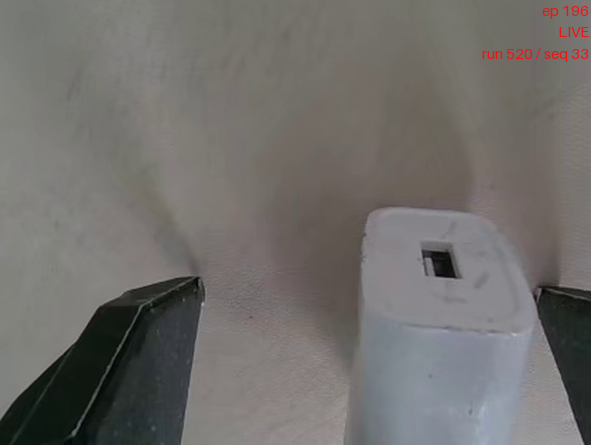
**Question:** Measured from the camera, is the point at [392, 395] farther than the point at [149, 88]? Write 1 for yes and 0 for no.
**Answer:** 0

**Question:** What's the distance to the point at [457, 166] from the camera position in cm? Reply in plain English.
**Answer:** The z-distance from the camera to the point at [457, 166] is 9.8 cm.

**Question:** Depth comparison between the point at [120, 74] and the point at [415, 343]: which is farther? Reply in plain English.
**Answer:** Comparing how far the point at [120, 74] and the point at [415, 343] are from the camera, the farther is the point at [120, 74].

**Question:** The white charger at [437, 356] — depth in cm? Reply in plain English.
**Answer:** From the viewpoint of this photo, the white charger at [437, 356] is 7.2 cm away.

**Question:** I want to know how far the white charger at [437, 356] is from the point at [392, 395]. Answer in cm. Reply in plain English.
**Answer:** The actual distance between the white charger at [437, 356] and the point at [392, 395] is close to 0.9 cm.

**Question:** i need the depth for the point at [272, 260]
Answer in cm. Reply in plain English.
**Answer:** From the lens, the point at [272, 260] is about 10.9 cm away.

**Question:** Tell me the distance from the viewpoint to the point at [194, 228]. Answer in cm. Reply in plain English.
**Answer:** Seen from the camera, the point at [194, 228] lies at a depth of 10.8 cm.

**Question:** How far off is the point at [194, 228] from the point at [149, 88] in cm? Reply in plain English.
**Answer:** The estimated distance from the point at [194, 228] to the point at [149, 88] is 2.7 cm.

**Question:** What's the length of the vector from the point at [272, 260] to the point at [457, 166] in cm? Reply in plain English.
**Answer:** The distance separating the point at [272, 260] and the point at [457, 166] is roughly 3.9 cm.

